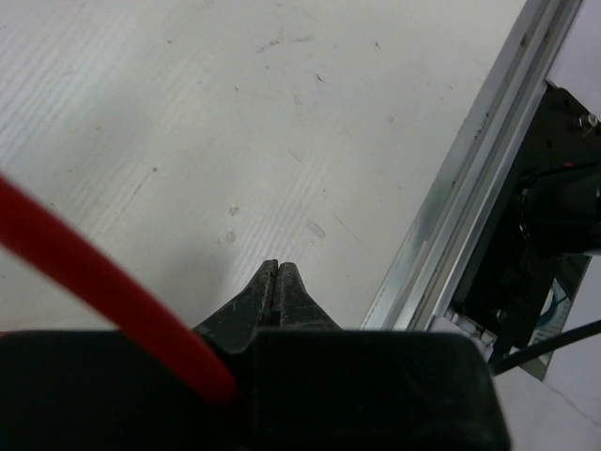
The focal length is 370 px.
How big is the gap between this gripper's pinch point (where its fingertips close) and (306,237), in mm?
79

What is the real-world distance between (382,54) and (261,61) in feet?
0.28

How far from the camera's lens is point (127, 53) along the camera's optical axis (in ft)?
0.65

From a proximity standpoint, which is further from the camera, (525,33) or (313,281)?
(525,33)

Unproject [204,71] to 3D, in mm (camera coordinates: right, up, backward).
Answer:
(-51, 90, -210)

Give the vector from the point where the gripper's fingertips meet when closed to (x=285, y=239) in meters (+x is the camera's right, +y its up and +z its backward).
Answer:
(0.001, 0.011, -0.073)

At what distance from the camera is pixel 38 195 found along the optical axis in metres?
0.18

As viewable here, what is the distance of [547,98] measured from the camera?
28.9cm

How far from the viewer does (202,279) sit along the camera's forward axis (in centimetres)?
20.6

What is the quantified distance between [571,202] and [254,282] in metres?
0.23

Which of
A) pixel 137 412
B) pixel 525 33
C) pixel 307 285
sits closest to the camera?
pixel 137 412

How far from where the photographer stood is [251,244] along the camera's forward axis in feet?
0.71

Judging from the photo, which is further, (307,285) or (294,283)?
(307,285)

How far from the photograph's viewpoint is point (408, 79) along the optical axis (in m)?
0.25

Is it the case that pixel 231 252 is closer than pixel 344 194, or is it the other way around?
pixel 231 252

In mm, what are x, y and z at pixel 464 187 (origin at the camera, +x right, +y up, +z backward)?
(127, 31, -273)

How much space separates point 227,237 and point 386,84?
0.15 m

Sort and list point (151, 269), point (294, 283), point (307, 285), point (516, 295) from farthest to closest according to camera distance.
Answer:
point (516, 295) > point (307, 285) > point (151, 269) > point (294, 283)

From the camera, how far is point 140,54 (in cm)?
20.0

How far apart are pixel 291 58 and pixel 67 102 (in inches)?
5.06

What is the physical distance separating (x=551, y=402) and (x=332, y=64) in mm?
304

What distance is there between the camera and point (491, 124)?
0.929ft

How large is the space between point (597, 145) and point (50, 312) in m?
0.40

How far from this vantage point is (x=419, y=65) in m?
0.26

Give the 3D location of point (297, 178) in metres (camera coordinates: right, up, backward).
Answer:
(0.002, 0.031, -0.226)

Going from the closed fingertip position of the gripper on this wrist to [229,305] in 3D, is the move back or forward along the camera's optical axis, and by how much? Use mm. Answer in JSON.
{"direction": "back", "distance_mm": 52}

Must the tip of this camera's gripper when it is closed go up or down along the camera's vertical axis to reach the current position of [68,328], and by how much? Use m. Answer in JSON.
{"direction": "down", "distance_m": 0.033}
